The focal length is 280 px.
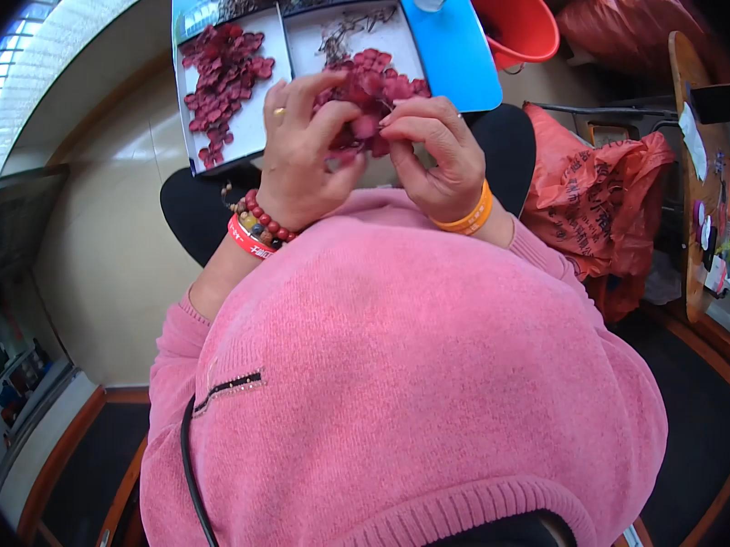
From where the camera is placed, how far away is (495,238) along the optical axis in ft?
0.811

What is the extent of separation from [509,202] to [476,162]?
1.080 ft

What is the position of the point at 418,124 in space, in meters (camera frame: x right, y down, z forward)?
(0.036, -0.101, 0.167)

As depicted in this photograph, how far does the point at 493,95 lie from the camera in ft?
1.316

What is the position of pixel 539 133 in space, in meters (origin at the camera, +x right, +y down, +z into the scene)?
(0.479, -0.385, 0.587)

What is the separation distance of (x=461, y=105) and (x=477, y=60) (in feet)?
0.386

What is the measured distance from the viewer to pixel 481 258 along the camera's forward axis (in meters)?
0.160

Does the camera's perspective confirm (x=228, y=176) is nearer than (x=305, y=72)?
No

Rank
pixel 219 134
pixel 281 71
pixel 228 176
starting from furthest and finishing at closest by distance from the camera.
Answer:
pixel 228 176, pixel 219 134, pixel 281 71

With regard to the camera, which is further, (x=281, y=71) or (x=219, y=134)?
(x=219, y=134)

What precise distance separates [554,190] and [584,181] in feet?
0.292

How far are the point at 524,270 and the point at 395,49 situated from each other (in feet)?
1.447

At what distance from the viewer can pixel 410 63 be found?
37.6 cm

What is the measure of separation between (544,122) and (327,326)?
83.3cm

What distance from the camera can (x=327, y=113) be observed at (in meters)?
0.183

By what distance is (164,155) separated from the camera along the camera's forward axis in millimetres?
803

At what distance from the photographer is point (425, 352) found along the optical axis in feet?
0.443

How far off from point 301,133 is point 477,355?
0.186 metres

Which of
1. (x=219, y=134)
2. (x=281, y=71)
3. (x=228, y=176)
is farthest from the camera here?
(x=228, y=176)

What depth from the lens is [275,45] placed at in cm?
34.0

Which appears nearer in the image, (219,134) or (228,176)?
(219,134)

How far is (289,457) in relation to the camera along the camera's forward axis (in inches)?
4.13

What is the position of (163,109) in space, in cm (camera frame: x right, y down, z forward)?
(-73.2, -60.7, 69.0)
